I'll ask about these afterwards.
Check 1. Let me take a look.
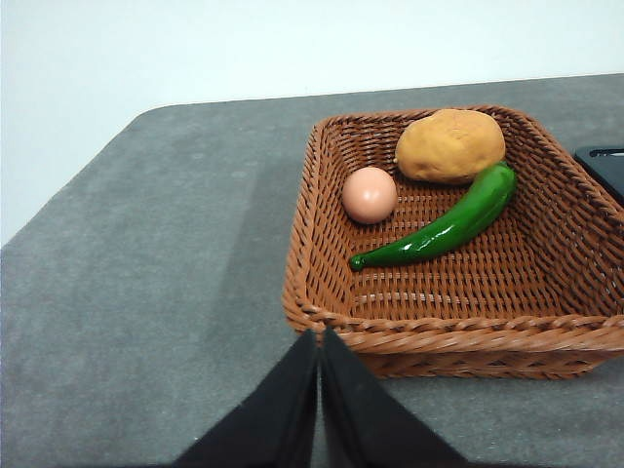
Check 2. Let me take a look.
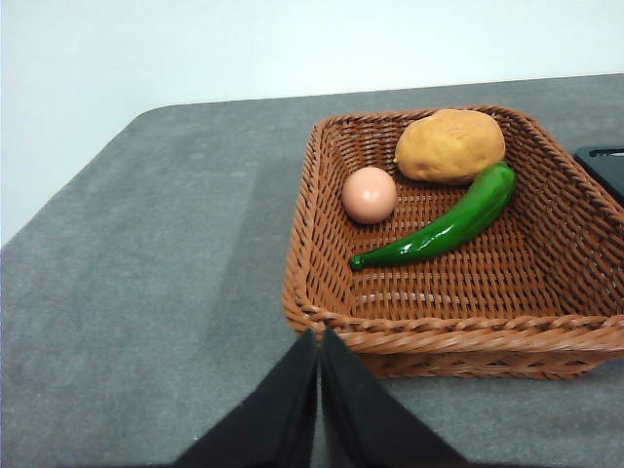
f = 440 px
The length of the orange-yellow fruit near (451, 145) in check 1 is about 9.1cm.
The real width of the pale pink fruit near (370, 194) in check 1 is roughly 4.4cm.
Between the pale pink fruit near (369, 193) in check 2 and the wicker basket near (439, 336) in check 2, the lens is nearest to the wicker basket.
